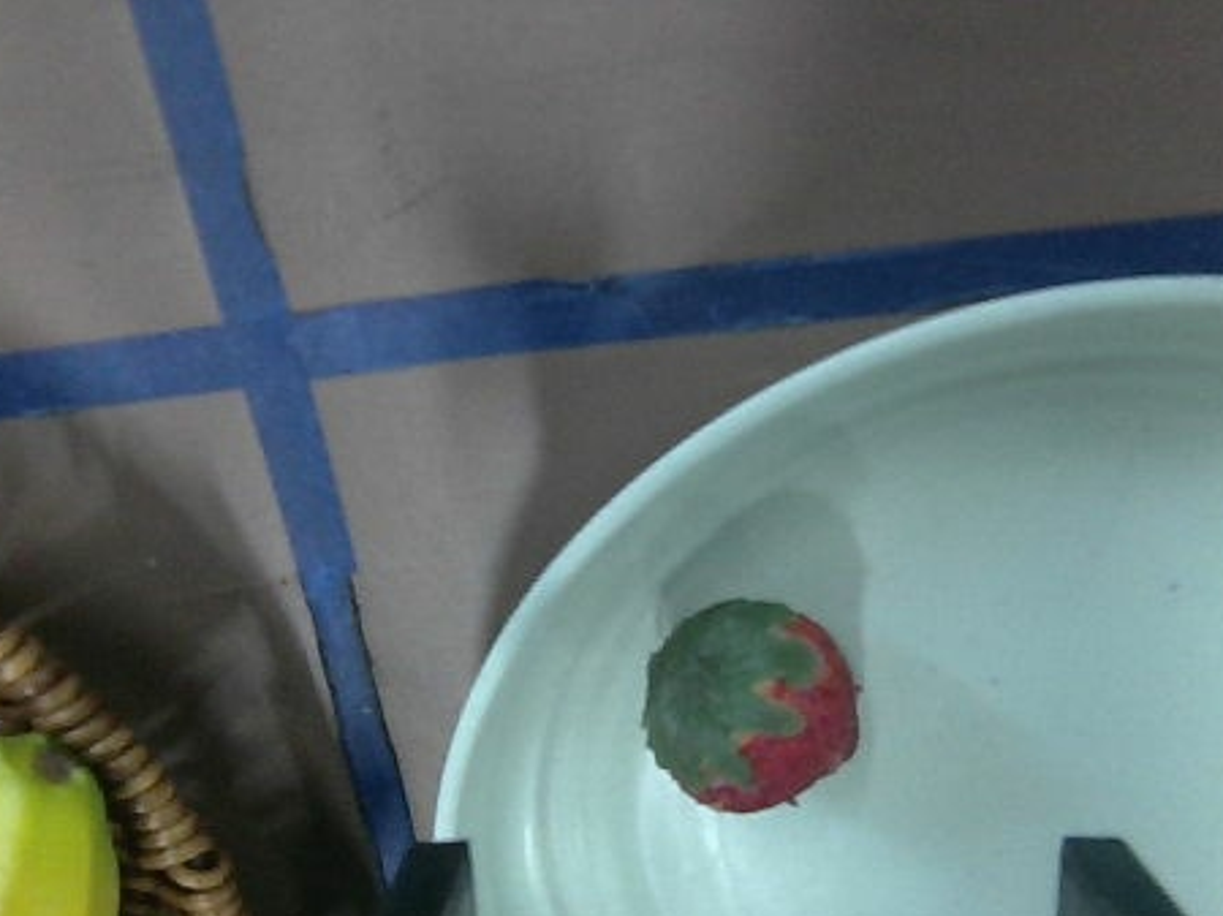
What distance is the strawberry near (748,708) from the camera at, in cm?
It's roughly 17.6 cm from the lens.

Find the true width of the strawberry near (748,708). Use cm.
Close to 3.0 cm.

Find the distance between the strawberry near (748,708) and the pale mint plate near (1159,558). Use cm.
Approximately 6.7 cm.

